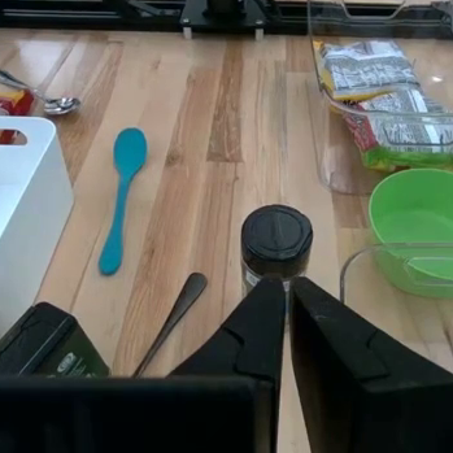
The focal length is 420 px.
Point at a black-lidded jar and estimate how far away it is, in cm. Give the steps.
Position in the image: (278, 234)
Opposite edges: (242, 249), (309, 249)
Size in the image = 309 - 242 = 67 px
True size ≈ 4.0 cm
Depth = focal length * true size / size in the image = 420 * 4.0 / 67 = 25.1 cm
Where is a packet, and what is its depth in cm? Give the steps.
Position in the image: (365, 68)
Opposite edges: (320, 71), (412, 69)
Size in the image = sqrt((412 - 320)^2 + (71 - 69)^2) = 92 px
True size ≈ 10.9 cm
Depth = focal length * true size / size in the image = 420 * 10.9 / 92 = 49.8 cm
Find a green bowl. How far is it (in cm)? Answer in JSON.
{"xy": [431, 207], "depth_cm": 39.6}
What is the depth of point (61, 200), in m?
0.381
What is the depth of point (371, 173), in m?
0.427
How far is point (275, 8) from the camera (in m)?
0.652
